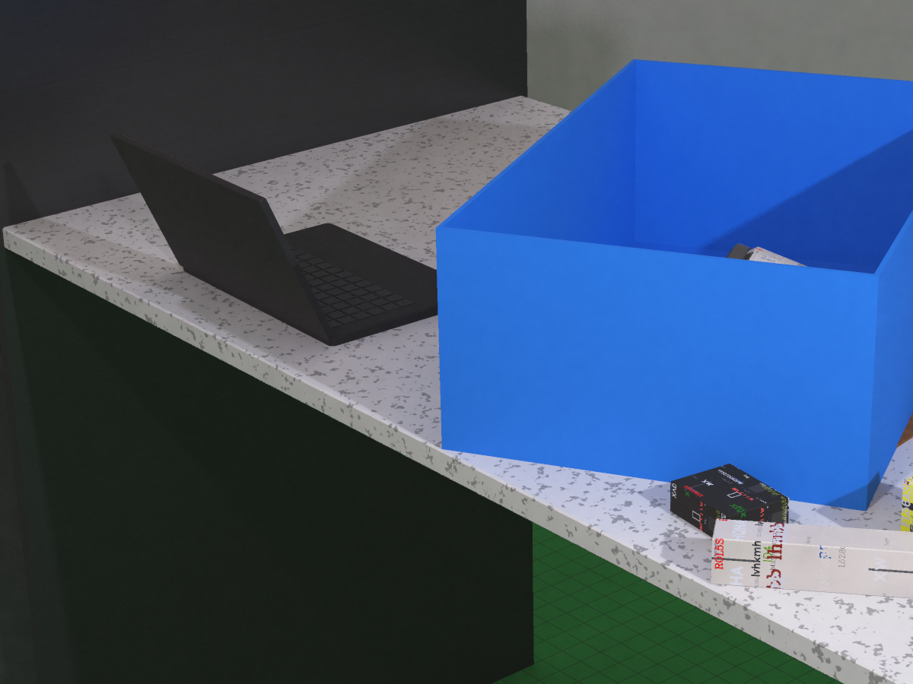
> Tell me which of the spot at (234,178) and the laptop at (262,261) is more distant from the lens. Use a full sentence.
Seen from the camera, of the spot at (234,178) and the laptop at (262,261) the further one is the spot at (234,178).
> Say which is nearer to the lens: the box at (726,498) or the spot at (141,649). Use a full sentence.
Weighing the box at (726,498) against the spot at (141,649) for camera distance, the nearer is the box at (726,498).
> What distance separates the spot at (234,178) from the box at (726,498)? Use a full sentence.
The spot at (234,178) and the box at (726,498) sit about 113 cm from each other.
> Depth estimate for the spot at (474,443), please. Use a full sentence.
The spot at (474,443) appears at a camera distance of 206 cm.
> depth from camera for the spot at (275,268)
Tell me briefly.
The spot at (275,268) sits 229 cm from the camera.
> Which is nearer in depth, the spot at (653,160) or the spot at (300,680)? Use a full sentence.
Between the spot at (653,160) and the spot at (300,680), the lens is nearest to the spot at (653,160).
